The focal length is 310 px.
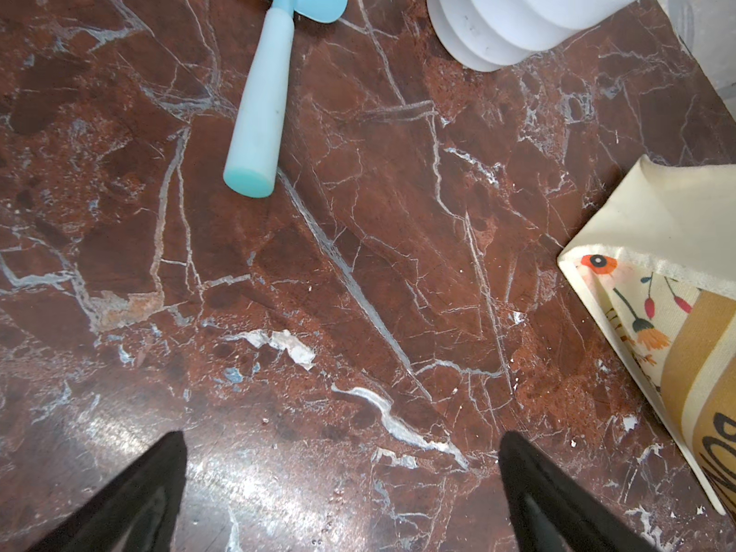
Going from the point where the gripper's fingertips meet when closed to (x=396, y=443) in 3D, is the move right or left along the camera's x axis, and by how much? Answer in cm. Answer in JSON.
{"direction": "right", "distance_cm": 2.6}

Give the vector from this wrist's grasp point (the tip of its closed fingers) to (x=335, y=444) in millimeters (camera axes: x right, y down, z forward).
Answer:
(-15, 51, 103)

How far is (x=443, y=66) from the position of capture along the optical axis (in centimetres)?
23.6

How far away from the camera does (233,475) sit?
0.567 feet

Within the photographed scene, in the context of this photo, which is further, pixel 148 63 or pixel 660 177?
pixel 660 177

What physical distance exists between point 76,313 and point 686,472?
55.3cm

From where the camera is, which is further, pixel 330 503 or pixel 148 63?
pixel 330 503

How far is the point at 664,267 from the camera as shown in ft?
0.762

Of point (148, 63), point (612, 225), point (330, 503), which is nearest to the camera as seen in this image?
point (148, 63)

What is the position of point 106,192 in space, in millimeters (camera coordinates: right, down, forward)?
(-136, -40, 150)

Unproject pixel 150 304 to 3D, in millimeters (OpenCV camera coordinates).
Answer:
(-117, 14, 157)

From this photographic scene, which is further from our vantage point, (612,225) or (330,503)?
(612,225)

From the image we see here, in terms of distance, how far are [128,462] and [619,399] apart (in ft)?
1.298

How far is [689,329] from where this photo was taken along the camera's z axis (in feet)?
0.743

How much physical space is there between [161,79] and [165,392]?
0.524 ft

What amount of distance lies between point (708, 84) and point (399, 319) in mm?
460

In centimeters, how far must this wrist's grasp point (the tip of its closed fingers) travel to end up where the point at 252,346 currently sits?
10.4

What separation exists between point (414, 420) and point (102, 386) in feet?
0.616

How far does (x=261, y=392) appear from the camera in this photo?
0.180 m

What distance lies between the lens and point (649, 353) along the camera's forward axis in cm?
25.2

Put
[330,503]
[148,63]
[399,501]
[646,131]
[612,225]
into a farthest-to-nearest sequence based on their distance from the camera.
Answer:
[646,131], [612,225], [399,501], [330,503], [148,63]

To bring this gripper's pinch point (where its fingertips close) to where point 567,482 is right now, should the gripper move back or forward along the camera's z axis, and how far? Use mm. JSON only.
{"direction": "back", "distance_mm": 19}

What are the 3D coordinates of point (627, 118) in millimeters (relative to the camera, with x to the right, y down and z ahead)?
(252, -144, 322)

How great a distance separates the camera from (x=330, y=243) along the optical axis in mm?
199

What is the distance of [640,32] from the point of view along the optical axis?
33.2cm

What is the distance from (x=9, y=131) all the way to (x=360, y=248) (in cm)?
18.7

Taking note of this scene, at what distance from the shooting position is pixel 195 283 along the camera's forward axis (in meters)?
0.166
